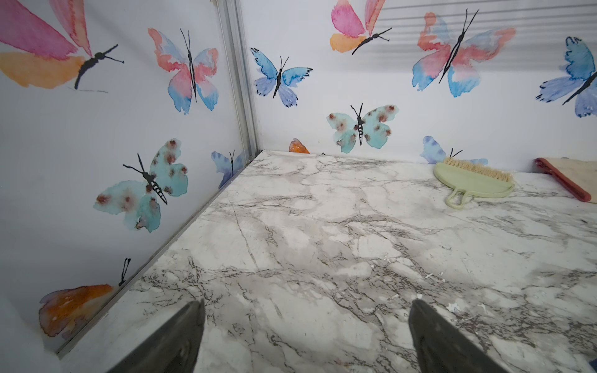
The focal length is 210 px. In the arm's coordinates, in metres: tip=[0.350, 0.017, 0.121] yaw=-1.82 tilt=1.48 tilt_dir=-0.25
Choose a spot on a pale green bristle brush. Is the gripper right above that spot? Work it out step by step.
Pale green bristle brush: at (472, 184)
Spot straight below the gripper: below the picture
Error right in the picture ≈ 0.298 m
Error up in the picture ≈ 0.260 m
Picture right, in the arm's axes = (cos(yaw), sin(yaw)) = (cos(-1.82), sin(-1.82)) = (-0.247, -0.969)
Picture up, in the arm's axes = (-sin(yaw), cos(yaw)) = (0.969, -0.247)
Move = error right · picture right + error up · picture up = 0.298 · (-0.247, -0.969) + 0.260 · (0.969, -0.247) = (0.178, -0.353) m
New position = tip + move = (0.350, 0.017) + (0.178, -0.353) = (0.528, -0.336) m
Distance to move = √(0.178² + (-0.353)²) = 0.395 m
Lined up (within 0.02 m)? 0.395 ≥ 0.02, so no
